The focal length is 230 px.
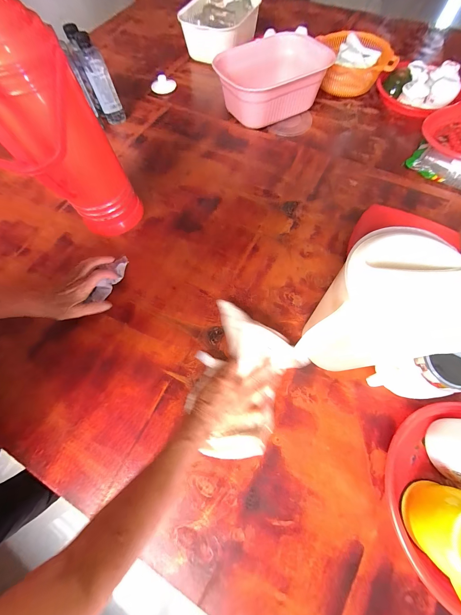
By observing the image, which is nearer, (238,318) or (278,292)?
(238,318)

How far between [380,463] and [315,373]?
15.8 centimetres

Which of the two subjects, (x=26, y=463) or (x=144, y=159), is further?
(x=144, y=159)

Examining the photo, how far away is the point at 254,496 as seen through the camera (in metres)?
0.349

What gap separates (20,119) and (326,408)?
0.620 meters

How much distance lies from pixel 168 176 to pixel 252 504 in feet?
2.331

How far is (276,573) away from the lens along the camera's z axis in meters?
0.316

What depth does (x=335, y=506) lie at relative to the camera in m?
0.341

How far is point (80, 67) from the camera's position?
0.594m

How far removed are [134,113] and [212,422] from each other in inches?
35.18

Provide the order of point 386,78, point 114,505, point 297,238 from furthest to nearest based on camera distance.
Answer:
point 386,78, point 297,238, point 114,505

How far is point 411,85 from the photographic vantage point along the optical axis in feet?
2.224

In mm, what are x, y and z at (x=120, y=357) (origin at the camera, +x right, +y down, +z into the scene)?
(-205, 93, 430)

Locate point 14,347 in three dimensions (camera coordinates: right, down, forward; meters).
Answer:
(-0.424, 0.079, 0.454)

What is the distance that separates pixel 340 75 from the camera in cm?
69.9

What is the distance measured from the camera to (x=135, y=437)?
15.07 inches

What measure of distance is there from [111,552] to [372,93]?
1215 millimetres

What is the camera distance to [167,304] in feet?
1.545

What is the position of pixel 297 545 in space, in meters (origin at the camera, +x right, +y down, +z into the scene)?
(0.094, 0.334, 0.325)

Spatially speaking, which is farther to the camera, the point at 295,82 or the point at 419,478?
the point at 295,82

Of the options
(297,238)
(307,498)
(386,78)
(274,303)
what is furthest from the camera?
(386,78)

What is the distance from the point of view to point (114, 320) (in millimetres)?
463

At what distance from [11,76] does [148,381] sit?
452 millimetres
